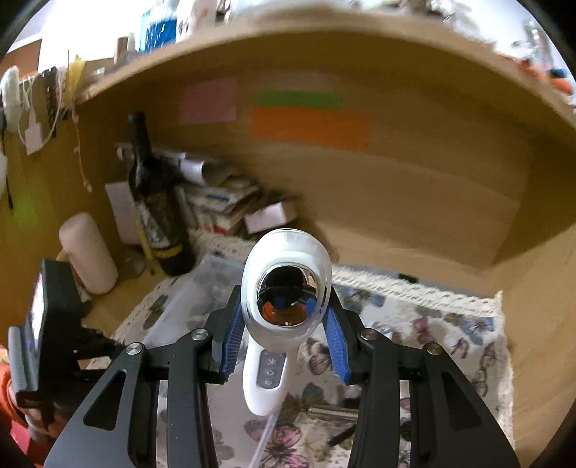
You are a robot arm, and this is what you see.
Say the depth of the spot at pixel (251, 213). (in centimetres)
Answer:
Around 36.8 centimeters.
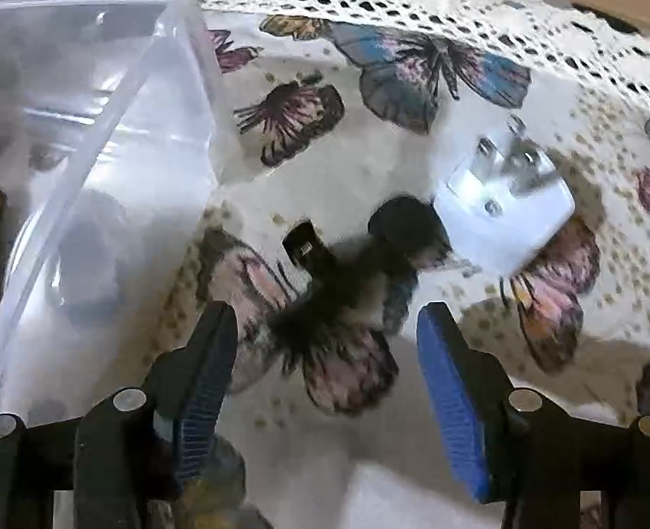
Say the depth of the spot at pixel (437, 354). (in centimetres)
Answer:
Around 10.1 centimeters.
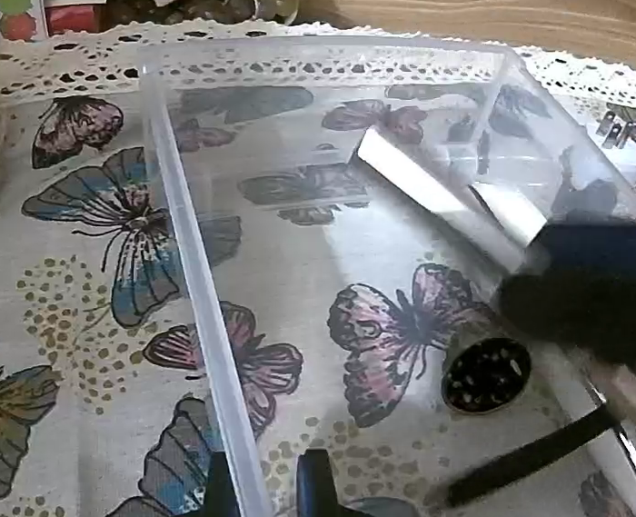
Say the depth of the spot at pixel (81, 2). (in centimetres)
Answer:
Around 22.9 centimeters.
